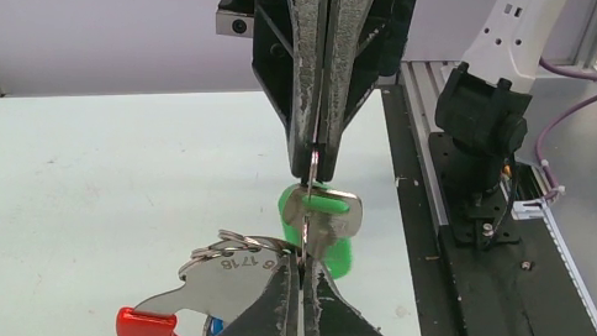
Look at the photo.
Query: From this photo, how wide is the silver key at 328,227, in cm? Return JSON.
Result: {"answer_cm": 2.0}
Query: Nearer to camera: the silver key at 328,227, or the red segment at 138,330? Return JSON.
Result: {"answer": "silver key"}
